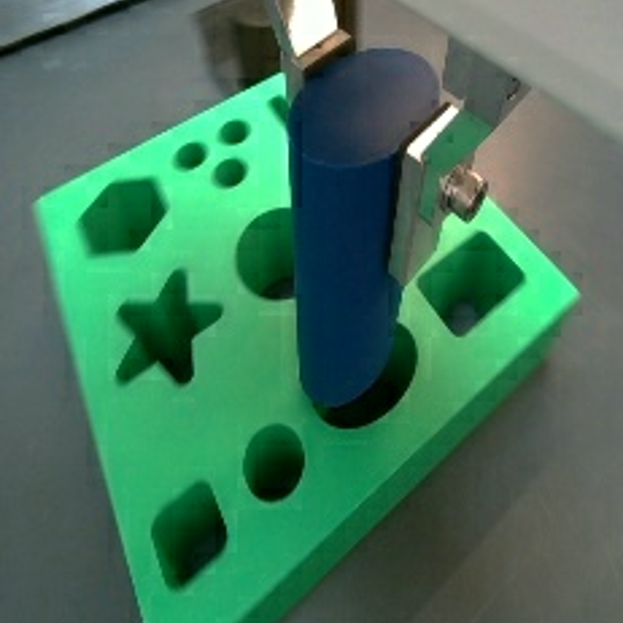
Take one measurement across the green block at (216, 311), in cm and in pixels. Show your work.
Real size: about 24.3 cm
Edge pixels: (85, 176), (399, 499)
Size in the image = sqrt((399 - 85)^2 + (499 - 176)^2) = 450 px
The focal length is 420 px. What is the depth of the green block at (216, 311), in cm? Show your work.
Distance from the camera = focal length * real size / size in the image = 420 * 24.3 / 450 = 22.7 cm
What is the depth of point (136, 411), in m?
0.196
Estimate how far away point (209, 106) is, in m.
0.386
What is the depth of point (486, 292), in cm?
25.9
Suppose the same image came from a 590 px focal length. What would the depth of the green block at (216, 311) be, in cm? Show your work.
Distance from the camera = focal length * real size / size in the image = 590 * 24.3 / 450 = 31.9 cm
